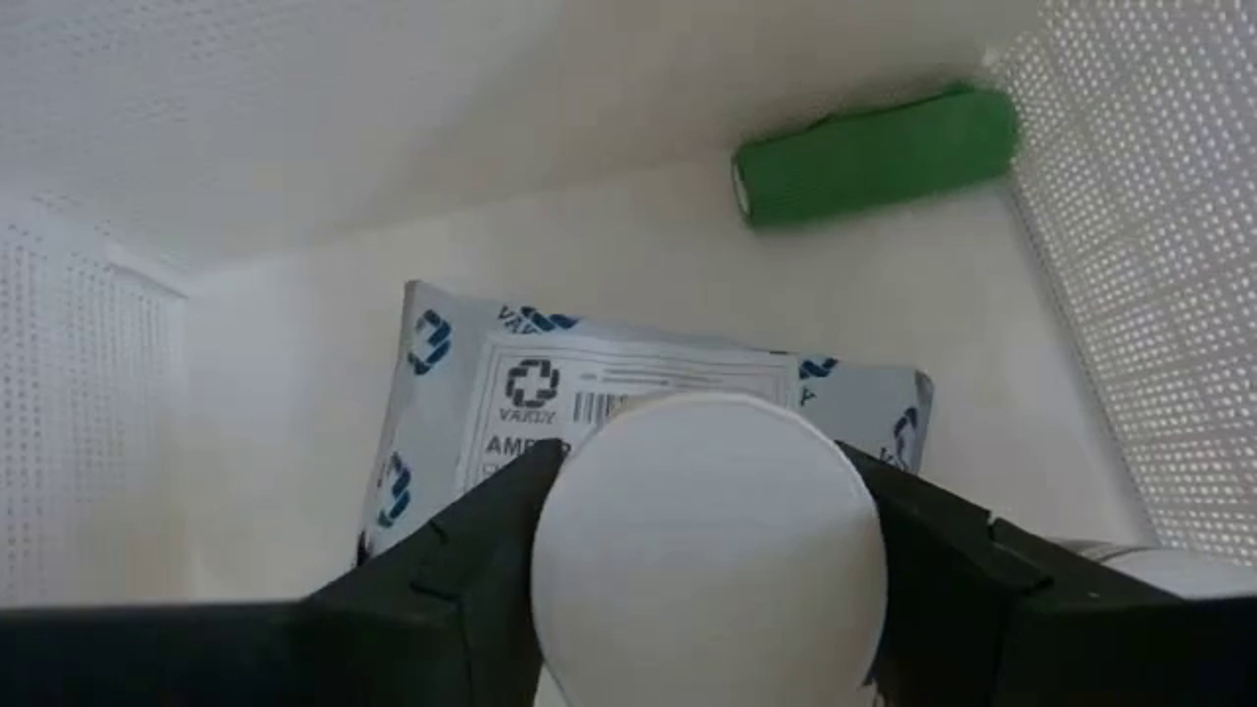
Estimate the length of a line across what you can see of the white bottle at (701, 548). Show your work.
True span: about 4.4 cm
Edge pixels: (533, 548), (884, 548)
Span in the image = 884 - 533 = 351 px
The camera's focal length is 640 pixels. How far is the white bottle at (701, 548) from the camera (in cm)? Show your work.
Depth = focal length * true span / span in the image = 640 * 4.4 / 351 = 8.0 cm
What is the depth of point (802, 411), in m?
0.196
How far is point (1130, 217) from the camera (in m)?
0.202
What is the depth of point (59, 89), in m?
0.159
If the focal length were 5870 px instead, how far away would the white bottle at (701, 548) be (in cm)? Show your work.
Depth = focal length * true span / span in the image = 5870 * 4.4 / 351 = 73.6 cm
